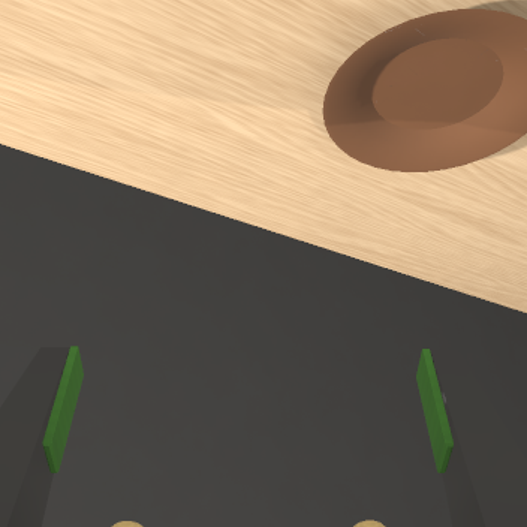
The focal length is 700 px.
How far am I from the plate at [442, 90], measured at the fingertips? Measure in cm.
35cm
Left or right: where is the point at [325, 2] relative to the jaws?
Right
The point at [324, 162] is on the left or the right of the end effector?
Right
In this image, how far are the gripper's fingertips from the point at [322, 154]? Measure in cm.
38cm
